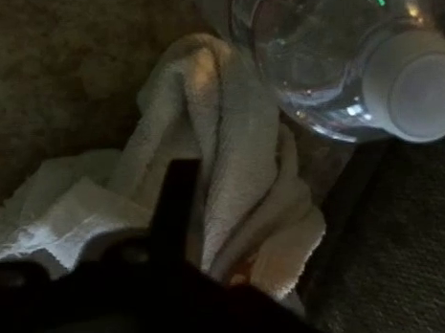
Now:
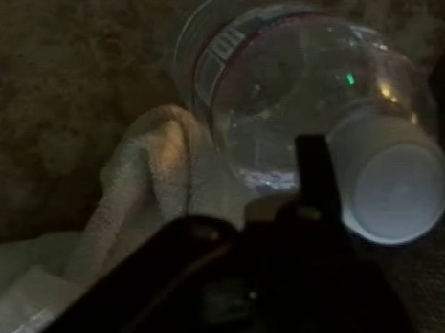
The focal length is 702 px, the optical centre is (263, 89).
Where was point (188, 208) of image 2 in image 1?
[219, 128]
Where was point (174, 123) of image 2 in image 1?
[206, 50]
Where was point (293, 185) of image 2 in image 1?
[322, 100]
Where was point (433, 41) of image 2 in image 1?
out of view
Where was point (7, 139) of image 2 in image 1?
[51, 63]
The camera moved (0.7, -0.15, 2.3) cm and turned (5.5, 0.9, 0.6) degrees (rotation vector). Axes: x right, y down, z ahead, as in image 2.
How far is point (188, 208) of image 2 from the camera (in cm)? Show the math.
Same point in image 1: (219, 128)
Lens distortion: small
Corrected for the turn = (219, 128) rotated by (-5.5, -0.9, -0.6) degrees = (208, 197)
Parallax in x = 208 − 188 = 20 px
Pixels from centre = 208 − 263 = -55 px
Depth = (focal length × move right − pixels from centre × move ahead) ÷ parallax = (702 × 0.7 − (-55) × 2.3) ÷ 20 = (491.4 − (-126.5)) ÷ 20 = 617.9 ÷ 20 = 30.9 cm
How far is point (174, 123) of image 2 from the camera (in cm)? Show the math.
Same point in image 1: (206, 50)
Lens distortion: small
Corrected for the turn = (206, 50) rotated by (-5.5, -0.9, -0.6) degrees = (195, 118)
Parallax in x = 195 − 174 = 21 px
Pixels from centre = 195 − 263 = -68 px
Depth = (focal length × move right − pixels from centre × move ahead) ÷ parallax = (702 × 0.7 − (-68) × 2.3) ÷ 21 = (491.4 − (-156.4)) ÷ 21 = 647.8 ÷ 21 = 30.8 cm
